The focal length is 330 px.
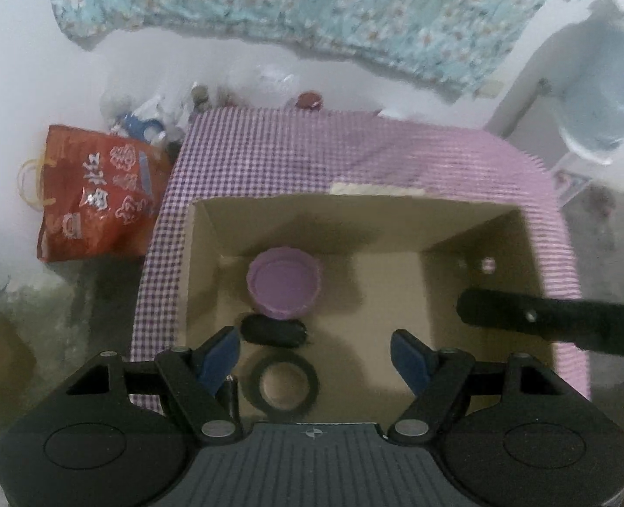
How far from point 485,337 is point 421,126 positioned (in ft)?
0.99

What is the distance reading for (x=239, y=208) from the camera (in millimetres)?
255

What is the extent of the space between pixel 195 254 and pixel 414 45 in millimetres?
792

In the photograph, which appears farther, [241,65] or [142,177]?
[241,65]

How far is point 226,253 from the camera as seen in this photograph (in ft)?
1.07

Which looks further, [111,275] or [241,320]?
[111,275]

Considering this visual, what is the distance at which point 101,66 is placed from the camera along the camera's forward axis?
27.46 inches

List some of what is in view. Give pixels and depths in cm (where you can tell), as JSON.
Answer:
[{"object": "black tape roll", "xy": [283, 380], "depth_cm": 28.2}, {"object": "red printed bag", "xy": [92, 197], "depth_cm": 55.1}, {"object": "water jug", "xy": [606, 92]}, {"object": "round purple dish", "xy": [284, 286], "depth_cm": 30.5}, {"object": "open cardboard box", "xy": [467, 241], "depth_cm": 33.0}]

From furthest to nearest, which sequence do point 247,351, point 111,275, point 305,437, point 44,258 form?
point 111,275
point 44,258
point 247,351
point 305,437

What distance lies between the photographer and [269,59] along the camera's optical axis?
30.35 inches

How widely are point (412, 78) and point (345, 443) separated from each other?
974 millimetres

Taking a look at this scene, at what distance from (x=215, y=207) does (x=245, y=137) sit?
0.605 feet

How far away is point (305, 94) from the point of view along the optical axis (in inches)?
32.33

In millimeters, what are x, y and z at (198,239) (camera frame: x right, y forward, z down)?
(-87, 240, -11)

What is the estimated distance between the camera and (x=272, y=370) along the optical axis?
0.28m

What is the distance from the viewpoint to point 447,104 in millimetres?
893

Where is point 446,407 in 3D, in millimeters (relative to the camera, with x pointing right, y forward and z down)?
(32, 67, 36)

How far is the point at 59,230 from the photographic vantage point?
1.595ft
